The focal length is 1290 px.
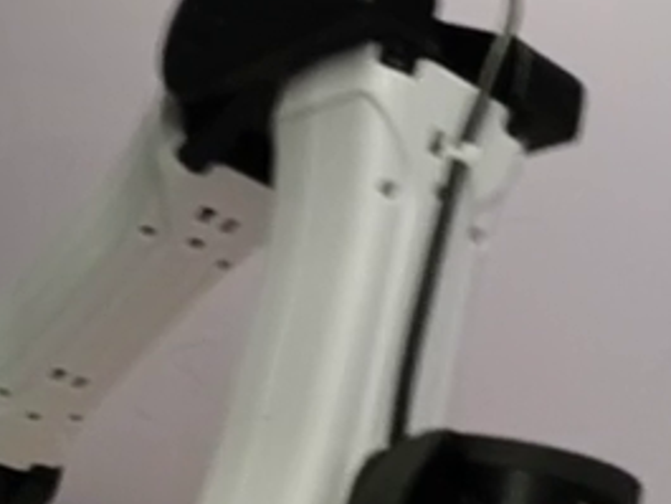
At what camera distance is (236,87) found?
405 mm

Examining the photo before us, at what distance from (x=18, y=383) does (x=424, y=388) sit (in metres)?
0.231

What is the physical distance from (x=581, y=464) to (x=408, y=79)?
130 millimetres

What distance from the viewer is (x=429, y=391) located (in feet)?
1.138

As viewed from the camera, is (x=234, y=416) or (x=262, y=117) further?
(x=262, y=117)

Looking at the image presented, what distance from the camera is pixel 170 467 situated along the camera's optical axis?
83.1 cm

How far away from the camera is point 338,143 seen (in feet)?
1.165

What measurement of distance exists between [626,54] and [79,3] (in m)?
0.342

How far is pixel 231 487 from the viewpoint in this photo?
33.8 cm

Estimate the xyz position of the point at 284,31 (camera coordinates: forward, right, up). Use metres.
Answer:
(0.378, -0.015, 0.065)

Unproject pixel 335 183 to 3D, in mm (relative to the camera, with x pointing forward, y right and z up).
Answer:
(351, 0, 19)

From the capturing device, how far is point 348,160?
0.350 metres

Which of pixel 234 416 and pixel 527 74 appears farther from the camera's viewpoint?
pixel 527 74

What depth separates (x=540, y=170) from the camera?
0.810 metres

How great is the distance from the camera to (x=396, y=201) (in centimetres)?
34.7

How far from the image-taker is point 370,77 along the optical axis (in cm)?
35.0

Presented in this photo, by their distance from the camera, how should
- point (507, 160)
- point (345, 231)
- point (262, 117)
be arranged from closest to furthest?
point (345, 231) → point (507, 160) → point (262, 117)

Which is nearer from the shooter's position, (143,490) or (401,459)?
(401,459)

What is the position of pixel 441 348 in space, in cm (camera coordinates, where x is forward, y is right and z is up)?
(35.3, 2.9, -2.6)

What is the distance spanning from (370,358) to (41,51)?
20.29 inches

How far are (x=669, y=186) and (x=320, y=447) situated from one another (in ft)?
1.786

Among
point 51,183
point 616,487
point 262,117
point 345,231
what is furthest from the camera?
point 51,183

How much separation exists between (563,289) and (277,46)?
481 mm
